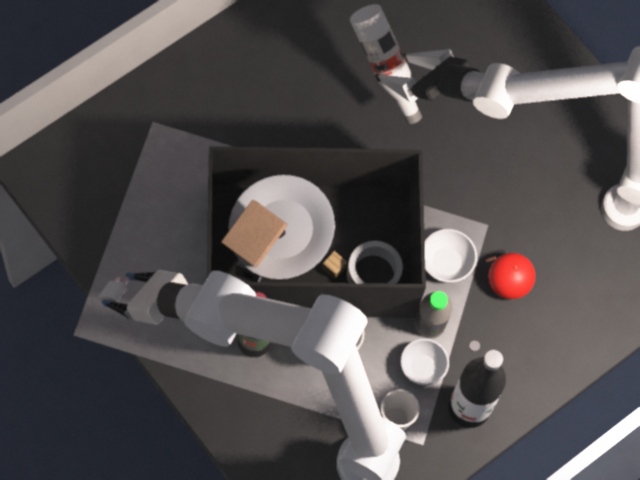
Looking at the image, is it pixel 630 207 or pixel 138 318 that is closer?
pixel 138 318

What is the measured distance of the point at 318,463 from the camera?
3.500 m

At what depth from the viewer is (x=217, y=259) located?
3.618m

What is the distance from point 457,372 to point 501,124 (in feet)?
1.639

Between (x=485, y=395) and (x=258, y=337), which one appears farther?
(x=485, y=395)

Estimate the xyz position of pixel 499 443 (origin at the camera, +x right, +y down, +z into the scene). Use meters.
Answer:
(0.320, 0.363, 3.534)

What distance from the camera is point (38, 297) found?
4292 millimetres

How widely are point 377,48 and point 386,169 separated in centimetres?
22.7

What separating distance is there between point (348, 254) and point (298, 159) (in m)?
0.209

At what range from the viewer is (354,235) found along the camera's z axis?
365.0 cm

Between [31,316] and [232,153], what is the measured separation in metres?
0.937

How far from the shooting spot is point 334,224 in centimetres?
365.6

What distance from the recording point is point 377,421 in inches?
128.00

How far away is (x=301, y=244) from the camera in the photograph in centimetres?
351.9

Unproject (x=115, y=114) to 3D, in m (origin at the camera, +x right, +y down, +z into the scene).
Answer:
(-0.383, -0.235, 3.709)

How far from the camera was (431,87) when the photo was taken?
342.2cm

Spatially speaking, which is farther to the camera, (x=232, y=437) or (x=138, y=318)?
(x=232, y=437)
